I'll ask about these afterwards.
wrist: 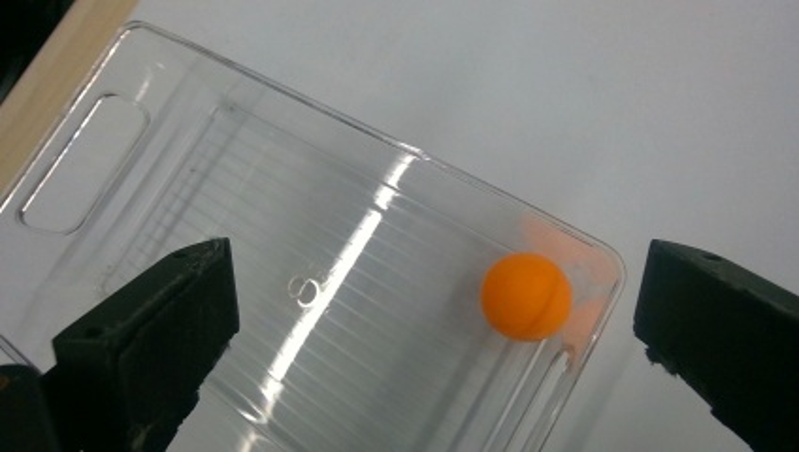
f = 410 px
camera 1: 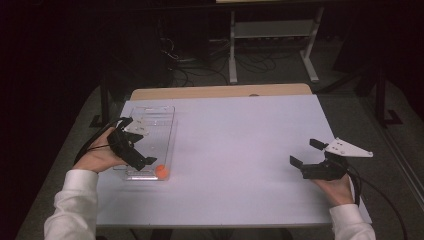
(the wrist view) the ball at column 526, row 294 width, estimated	4.0 centimeters
